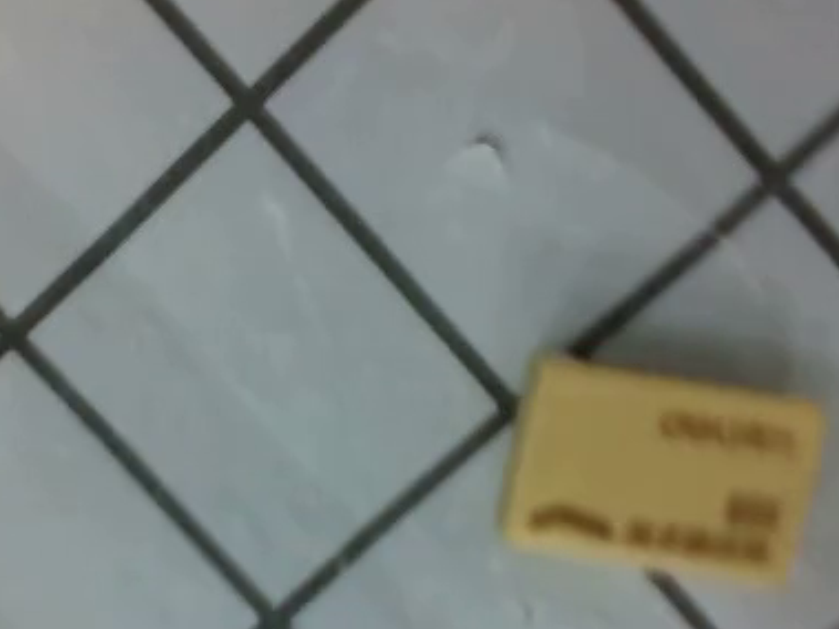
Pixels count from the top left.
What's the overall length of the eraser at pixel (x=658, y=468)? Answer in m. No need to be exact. About 0.04 m.
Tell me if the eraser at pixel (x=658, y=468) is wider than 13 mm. Yes.
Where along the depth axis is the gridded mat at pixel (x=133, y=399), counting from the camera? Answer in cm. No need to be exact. About 18 cm.
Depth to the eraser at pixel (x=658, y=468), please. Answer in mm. About 174 mm.
